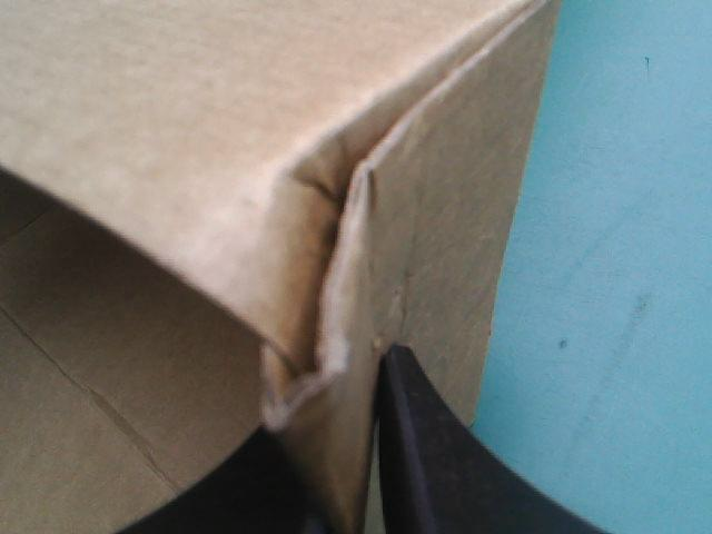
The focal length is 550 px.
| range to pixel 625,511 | 8.2 in |
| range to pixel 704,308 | 9.2 in |
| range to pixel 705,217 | 9.8 in |
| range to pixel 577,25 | 12.6 in |
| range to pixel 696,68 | 11.3 in |
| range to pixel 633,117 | 11.1 in |
